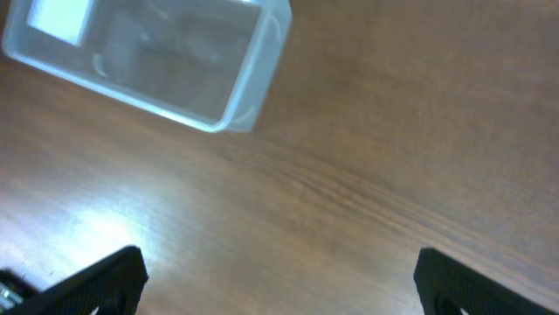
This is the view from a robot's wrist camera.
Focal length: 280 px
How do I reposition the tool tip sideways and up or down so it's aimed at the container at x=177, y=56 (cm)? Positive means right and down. -14.3, -3.4
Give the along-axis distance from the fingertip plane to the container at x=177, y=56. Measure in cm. 35.1
